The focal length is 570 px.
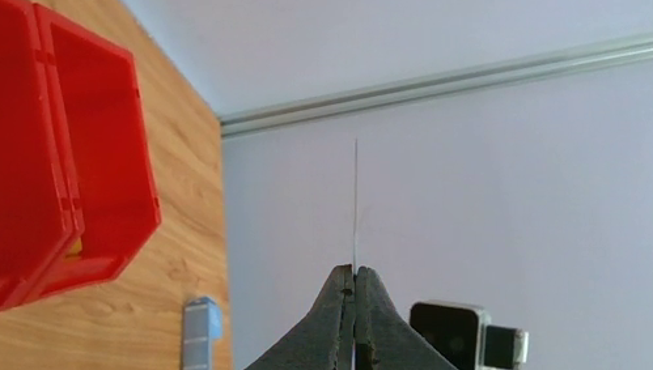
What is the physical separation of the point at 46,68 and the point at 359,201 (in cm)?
56.8

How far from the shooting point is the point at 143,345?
548mm

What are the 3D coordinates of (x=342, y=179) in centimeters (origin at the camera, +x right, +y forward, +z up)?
(2.5, 88.3, 0.7)

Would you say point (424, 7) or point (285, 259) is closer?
point (424, 7)

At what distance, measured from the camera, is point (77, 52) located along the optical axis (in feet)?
1.345

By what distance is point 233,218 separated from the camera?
89.7 cm

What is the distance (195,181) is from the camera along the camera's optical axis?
76.2 cm

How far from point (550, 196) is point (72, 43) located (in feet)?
2.141

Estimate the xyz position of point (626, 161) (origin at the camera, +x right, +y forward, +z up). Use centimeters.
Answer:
(43.6, 79.9, 3.4)

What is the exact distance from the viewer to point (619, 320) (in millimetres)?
721

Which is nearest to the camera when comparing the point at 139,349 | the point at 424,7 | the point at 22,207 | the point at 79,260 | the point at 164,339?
the point at 22,207

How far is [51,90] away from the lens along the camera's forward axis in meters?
0.347

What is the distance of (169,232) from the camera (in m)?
0.654

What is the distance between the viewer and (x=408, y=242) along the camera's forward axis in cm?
82.3

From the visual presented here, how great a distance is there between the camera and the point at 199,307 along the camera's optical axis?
64.5cm

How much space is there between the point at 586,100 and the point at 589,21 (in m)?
0.116

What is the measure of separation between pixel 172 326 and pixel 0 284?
0.995 ft

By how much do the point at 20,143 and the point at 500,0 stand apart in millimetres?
616

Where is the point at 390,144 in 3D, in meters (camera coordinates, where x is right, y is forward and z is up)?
(0.102, 0.890, 0.063)

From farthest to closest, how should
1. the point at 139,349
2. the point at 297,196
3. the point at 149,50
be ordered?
the point at 297,196, the point at 149,50, the point at 139,349

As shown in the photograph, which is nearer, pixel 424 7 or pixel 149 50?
pixel 149 50

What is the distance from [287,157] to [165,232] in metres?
0.315

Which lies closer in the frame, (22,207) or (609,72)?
(22,207)
